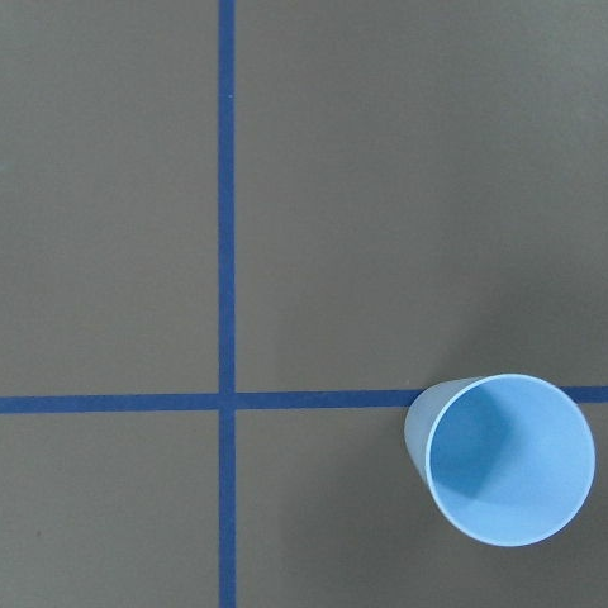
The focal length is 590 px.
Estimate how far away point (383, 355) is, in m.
0.350
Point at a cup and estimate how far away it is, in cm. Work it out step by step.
Position in the image: (500, 446)
Edges: (491, 376), (513, 545)
Size in pixels = √((513 - 491)² + (545 - 376)²) = 170 px
Actual size ≈ 9.0 cm
Depth = focal length × actual size / size in pixels = 590 × 9.0 / 170 = 31.2 cm
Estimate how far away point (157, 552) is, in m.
0.346
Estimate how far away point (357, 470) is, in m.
0.348
